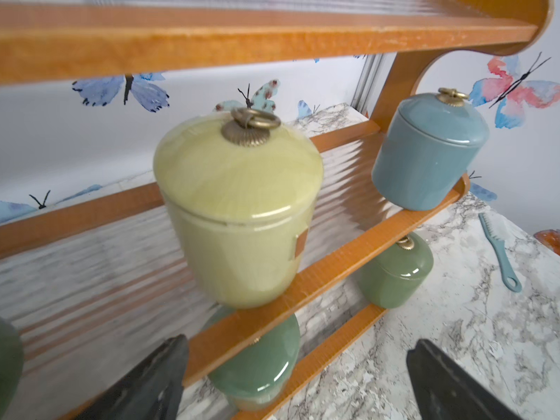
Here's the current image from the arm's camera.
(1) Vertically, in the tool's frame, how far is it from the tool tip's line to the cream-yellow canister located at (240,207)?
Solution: It's 1.9 in up.
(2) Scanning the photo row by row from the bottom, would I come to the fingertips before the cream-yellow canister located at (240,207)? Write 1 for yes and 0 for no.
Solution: 1.
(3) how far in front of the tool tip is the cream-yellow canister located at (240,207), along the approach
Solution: 0.8 in in the pointing direction.
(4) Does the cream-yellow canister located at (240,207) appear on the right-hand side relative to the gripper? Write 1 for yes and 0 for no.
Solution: 0
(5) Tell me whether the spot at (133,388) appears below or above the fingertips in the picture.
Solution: The spot at (133,388) appears below the fingertips in the picture.
